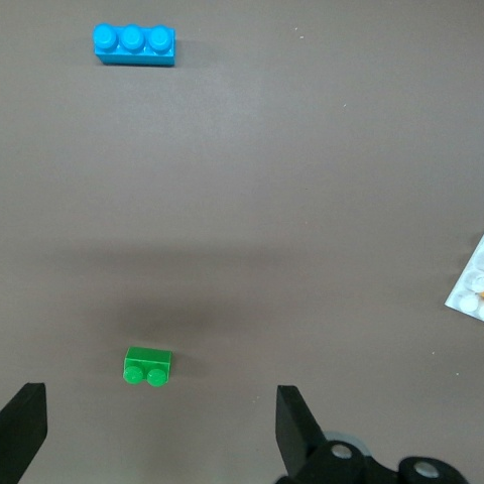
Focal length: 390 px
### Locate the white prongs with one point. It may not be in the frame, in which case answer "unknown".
unknown

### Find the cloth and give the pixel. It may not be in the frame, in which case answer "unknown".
unknown

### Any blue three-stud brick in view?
yes

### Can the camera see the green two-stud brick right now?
yes

